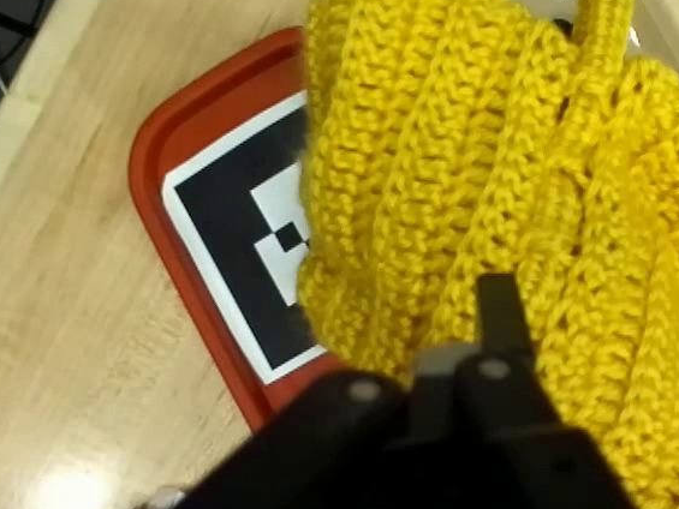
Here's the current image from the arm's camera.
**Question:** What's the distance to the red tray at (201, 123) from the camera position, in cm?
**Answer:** 36.4

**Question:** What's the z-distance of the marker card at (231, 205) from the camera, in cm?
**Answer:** 36.2

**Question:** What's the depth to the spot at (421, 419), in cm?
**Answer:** 12.3

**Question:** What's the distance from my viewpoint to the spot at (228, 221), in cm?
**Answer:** 36.2

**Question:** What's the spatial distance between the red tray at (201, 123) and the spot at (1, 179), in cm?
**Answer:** 9.3

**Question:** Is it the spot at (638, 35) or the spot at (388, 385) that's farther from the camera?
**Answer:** spot at (638, 35)

